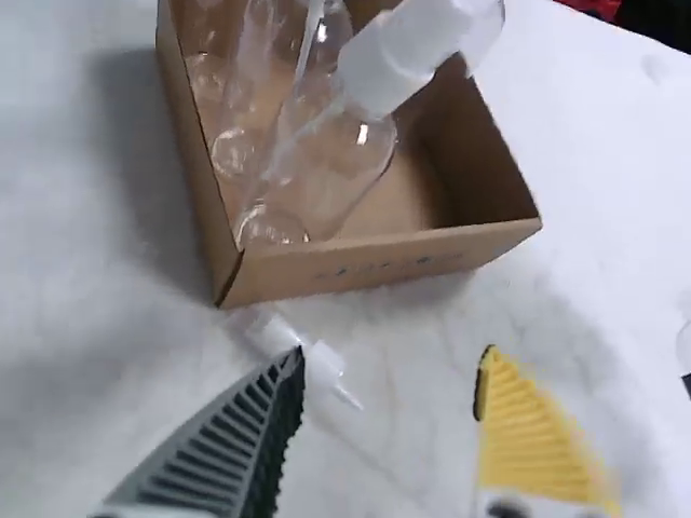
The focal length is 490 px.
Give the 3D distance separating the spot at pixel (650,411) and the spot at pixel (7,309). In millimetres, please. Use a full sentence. The real-world distance between the spot at pixel (650,411) and the spot at pixel (7,309) is approximately 329mm.
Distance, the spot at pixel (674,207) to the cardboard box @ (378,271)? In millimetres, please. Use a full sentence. From the spot at pixel (674,207) to the cardboard box @ (378,271) it is 302mm.
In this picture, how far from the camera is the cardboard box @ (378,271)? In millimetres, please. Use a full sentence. The range from the camera to the cardboard box @ (378,271) is 225mm.
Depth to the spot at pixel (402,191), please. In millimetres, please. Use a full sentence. The distance from the camera to the spot at pixel (402,191) is 280mm.
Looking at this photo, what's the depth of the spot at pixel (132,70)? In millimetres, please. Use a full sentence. The picture puts the spot at pixel (132,70) at a depth of 249mm.
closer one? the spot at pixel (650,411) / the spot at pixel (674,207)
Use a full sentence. In the depth comparison of the spot at pixel (650,411) and the spot at pixel (674,207), the closer one is the spot at pixel (650,411).
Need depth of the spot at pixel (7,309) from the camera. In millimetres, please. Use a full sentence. As far as I can tell, the spot at pixel (7,309) is 180mm from the camera.
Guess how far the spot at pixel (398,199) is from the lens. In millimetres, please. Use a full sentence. Seen from the camera, the spot at pixel (398,199) lies at a depth of 277mm.
